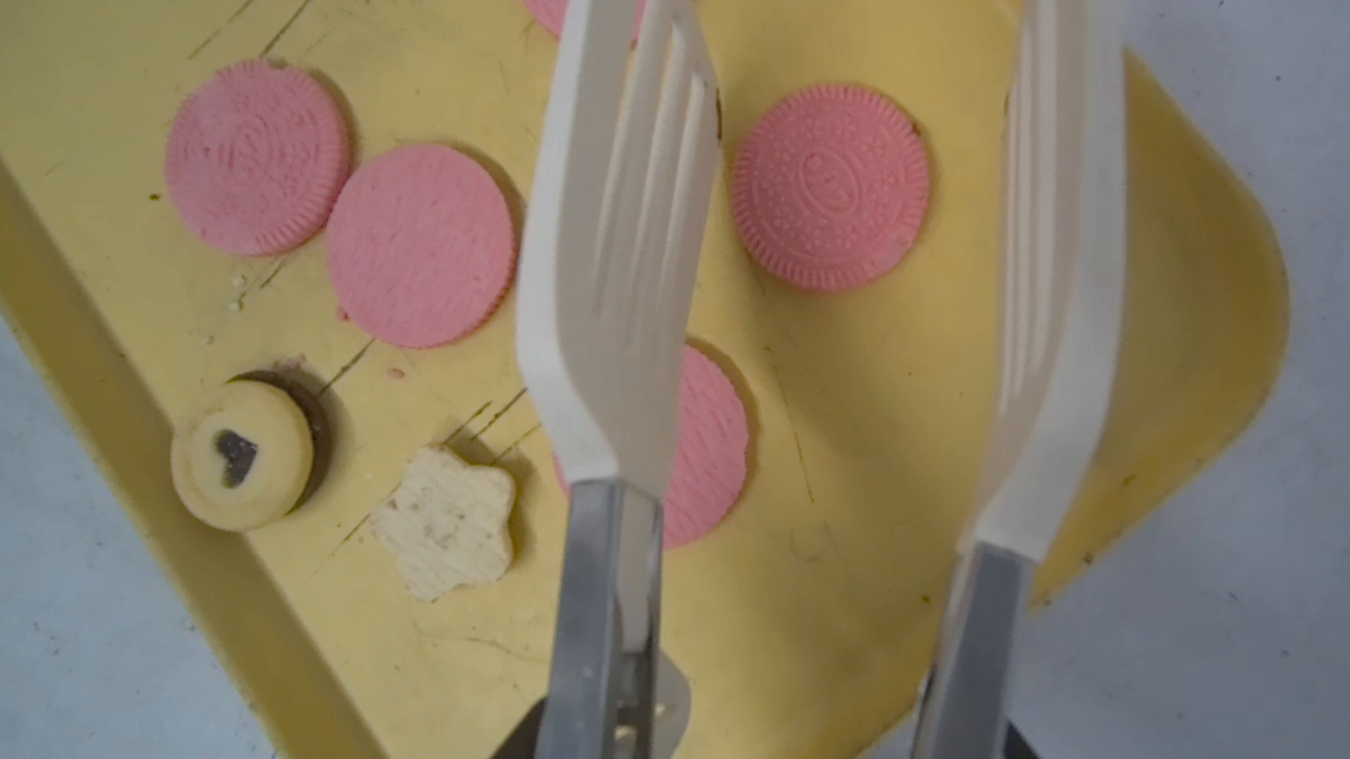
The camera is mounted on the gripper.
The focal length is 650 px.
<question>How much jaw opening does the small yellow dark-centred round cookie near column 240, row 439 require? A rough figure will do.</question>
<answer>3 cm</answer>
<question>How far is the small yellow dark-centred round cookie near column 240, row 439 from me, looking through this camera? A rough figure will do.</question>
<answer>14 cm</answer>
